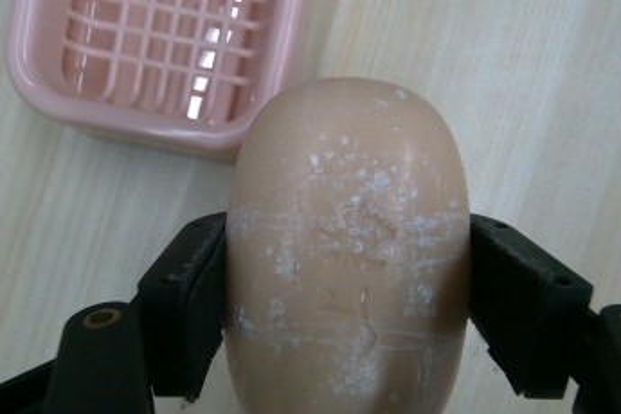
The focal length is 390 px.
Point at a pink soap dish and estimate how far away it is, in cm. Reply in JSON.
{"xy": [98, 67], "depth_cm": 13.2}
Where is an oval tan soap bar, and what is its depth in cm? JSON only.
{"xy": [348, 292], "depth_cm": 7.4}
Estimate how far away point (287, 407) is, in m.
0.08
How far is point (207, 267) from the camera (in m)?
0.08
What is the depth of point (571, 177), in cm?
15.4
